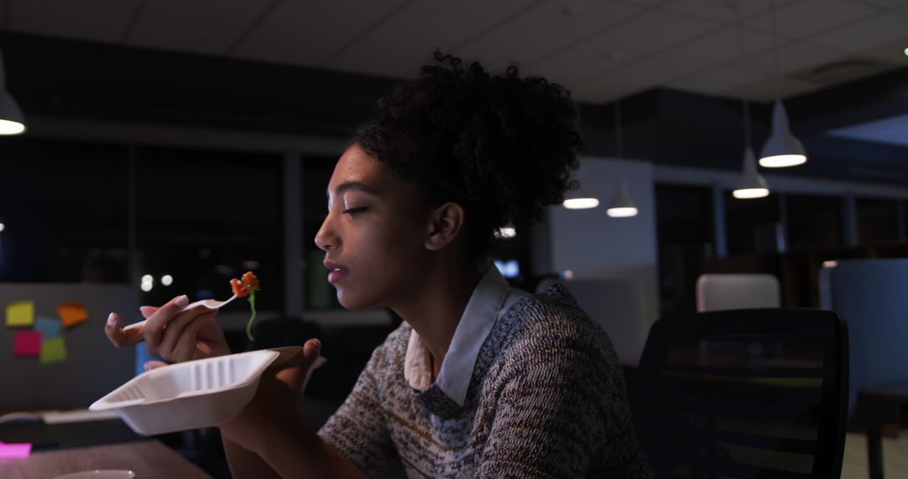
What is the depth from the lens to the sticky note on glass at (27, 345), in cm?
226.2
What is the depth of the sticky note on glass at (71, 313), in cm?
233.2
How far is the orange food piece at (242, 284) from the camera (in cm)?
102.6
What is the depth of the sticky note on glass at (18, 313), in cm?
227.3
